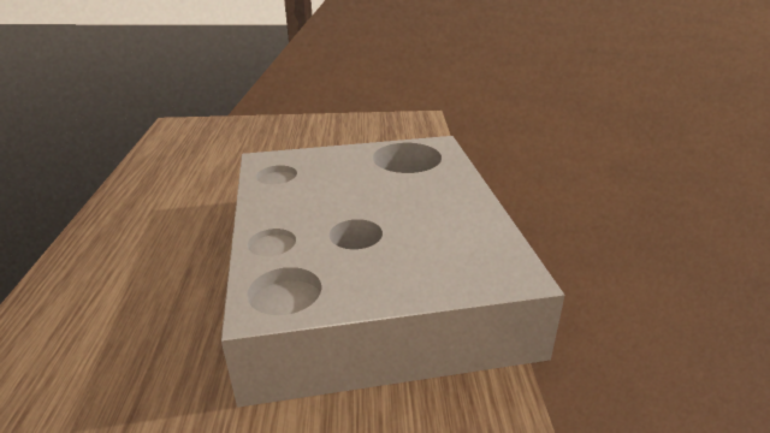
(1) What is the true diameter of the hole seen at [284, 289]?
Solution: 36 millimetres.
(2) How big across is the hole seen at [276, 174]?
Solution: 27 millimetres.
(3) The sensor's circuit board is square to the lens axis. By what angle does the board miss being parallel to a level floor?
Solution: 58 degrees.
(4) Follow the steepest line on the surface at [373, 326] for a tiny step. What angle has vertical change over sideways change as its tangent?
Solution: 89 degrees.
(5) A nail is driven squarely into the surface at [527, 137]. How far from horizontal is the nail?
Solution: 90 degrees.
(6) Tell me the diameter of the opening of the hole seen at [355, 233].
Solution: 30 millimetres.
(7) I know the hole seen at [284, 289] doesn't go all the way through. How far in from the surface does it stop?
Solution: 9 millimetres.
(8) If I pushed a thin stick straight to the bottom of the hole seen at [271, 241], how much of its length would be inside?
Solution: 4 millimetres.
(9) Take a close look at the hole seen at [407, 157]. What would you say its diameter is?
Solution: 49 millimetres.
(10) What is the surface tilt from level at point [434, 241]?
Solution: 0 degrees.
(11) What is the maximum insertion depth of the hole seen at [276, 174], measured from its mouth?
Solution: 5 millimetres.
